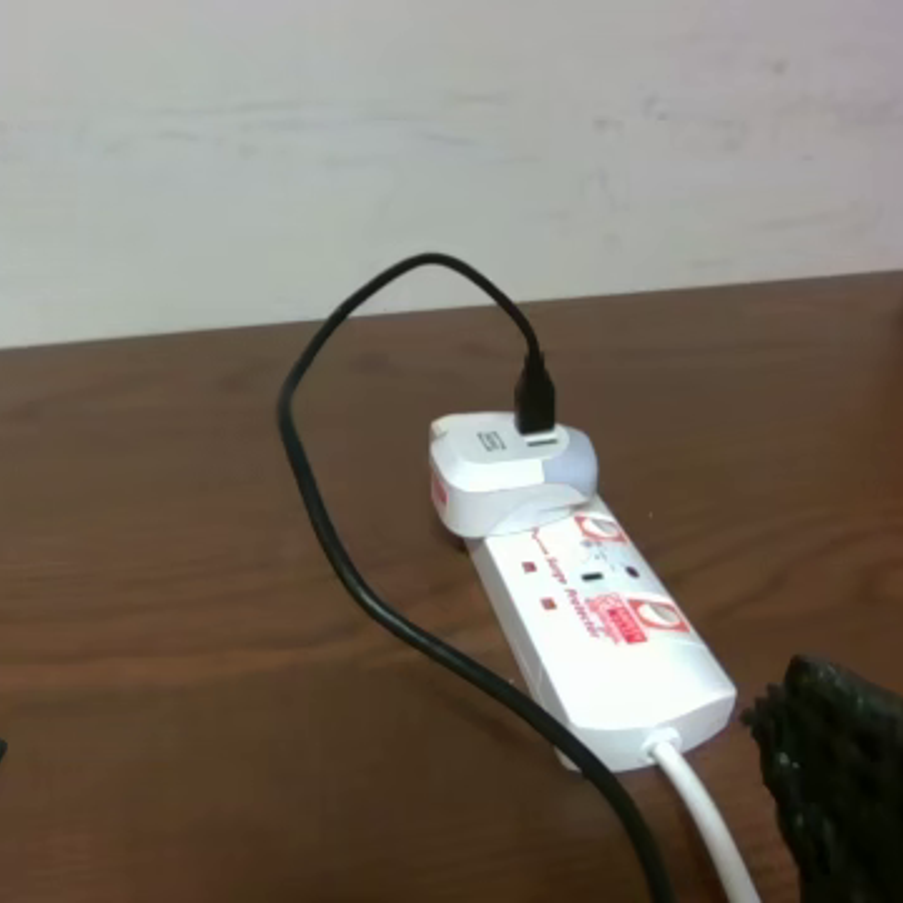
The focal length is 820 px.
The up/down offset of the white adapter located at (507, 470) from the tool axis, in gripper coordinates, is 7.8 centimetres down.
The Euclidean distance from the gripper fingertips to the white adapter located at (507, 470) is 25.5 centimetres.
